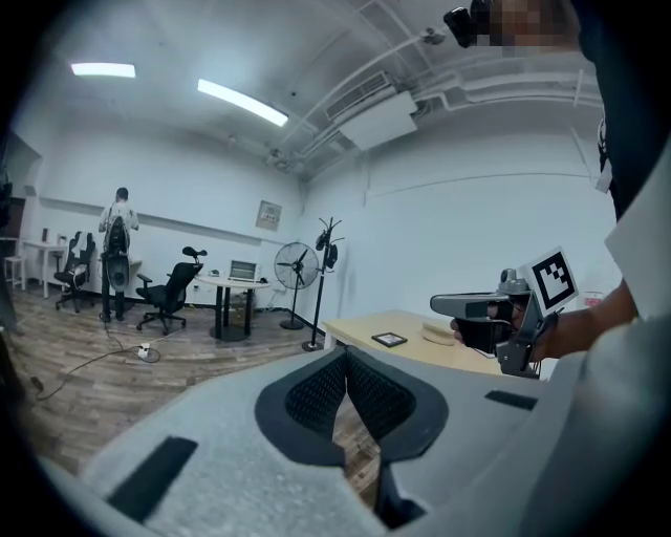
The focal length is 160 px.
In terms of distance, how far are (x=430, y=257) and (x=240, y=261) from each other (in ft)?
7.201

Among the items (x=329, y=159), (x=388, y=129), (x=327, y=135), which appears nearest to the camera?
(x=388, y=129)

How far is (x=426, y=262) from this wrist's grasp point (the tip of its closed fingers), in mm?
1575

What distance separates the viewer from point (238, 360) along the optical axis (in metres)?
1.346

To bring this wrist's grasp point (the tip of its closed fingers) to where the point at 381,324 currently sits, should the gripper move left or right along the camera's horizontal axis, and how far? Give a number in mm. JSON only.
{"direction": "right", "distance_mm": 262}

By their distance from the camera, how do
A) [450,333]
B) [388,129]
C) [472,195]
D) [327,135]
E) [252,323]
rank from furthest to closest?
[252,323]
[327,135]
[388,129]
[472,195]
[450,333]

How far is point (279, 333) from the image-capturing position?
7.400 ft

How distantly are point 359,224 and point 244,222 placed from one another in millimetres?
2156

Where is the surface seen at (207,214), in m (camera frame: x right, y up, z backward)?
(-2.311, 0.949, -2.197)

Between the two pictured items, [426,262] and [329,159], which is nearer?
[426,262]

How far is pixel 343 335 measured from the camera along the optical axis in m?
0.776

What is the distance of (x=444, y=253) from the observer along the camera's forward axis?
4.339 feet

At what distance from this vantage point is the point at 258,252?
9.717 ft

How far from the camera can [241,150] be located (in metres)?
2.358

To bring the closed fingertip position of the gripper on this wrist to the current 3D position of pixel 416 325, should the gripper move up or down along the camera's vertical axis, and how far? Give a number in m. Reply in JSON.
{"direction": "down", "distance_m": 0.352}

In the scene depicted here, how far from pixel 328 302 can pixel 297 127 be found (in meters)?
2.631

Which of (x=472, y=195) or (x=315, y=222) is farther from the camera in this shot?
(x=315, y=222)

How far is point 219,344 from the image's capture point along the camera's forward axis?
1.507m

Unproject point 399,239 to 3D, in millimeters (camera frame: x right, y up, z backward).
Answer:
(663, 326, -1680)

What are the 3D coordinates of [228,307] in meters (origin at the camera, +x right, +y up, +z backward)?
(-1.657, -0.576, -2.025)

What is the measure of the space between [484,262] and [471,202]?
567 mm

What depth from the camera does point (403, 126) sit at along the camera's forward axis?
1413mm

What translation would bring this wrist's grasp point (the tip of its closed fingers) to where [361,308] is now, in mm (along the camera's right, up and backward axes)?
(257, -452, -1844)

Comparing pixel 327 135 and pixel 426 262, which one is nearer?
pixel 426 262

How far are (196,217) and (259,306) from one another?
6.764ft

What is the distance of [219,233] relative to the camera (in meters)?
2.430

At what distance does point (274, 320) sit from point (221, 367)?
1.558 metres
